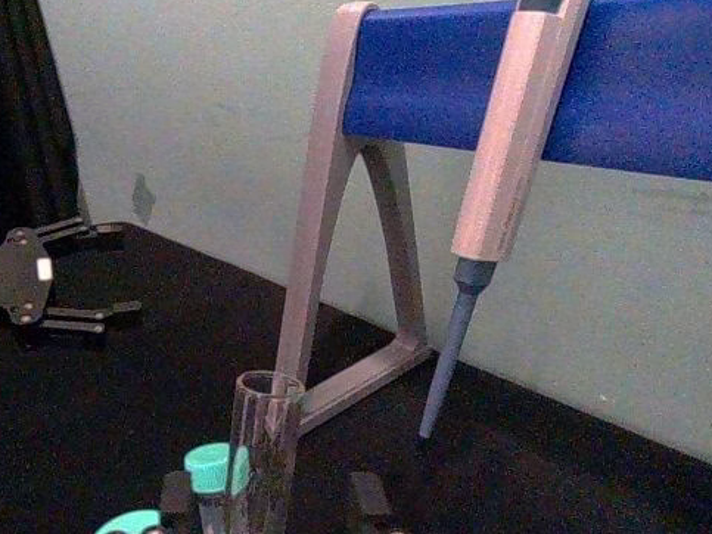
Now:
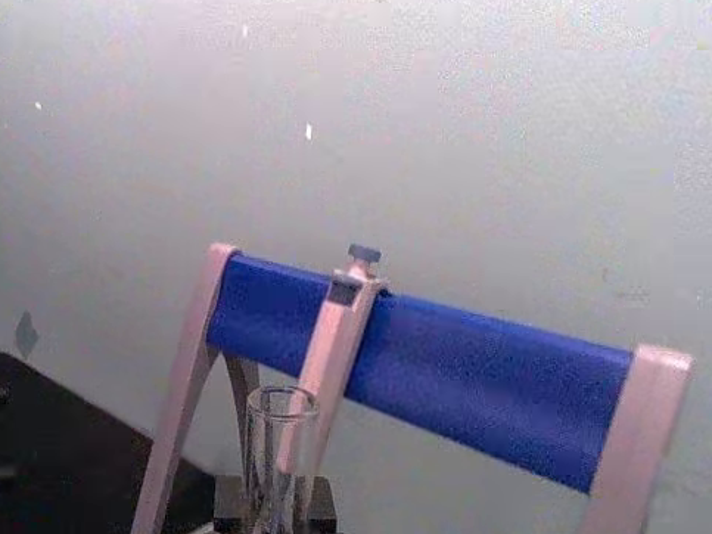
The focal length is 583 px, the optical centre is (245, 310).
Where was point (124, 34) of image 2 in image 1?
out of view
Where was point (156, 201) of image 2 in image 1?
[262, 3]
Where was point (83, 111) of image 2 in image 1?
out of view
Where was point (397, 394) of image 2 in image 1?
[628, 136]
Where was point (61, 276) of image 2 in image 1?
[168, 125]
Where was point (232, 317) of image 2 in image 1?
[374, 89]
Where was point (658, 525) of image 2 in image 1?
out of view
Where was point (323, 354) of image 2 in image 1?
[515, 90]
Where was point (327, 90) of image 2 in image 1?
out of view
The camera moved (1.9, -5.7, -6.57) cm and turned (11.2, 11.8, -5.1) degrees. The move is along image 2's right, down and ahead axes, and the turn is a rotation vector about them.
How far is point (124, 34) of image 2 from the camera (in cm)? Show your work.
Same point in image 1: out of view, so can't triangulate
Depth ≈ 62.0 cm
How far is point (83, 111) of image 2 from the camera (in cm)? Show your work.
Same point in image 1: out of view, so can't triangulate
Depth ≈ 69.1 cm
